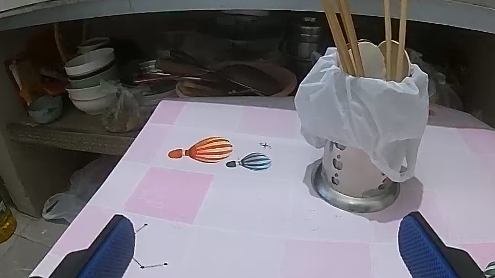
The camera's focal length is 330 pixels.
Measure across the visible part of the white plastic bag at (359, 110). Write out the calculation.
True size ≈ 14.5 cm
Opposite edges: (296, 95), (425, 127)
Size in pixels = sqrt((425 - 296)^2 + (127 - 95)^2) = 133 px
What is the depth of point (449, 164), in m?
0.462
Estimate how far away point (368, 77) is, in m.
0.345
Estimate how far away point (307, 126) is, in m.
0.365
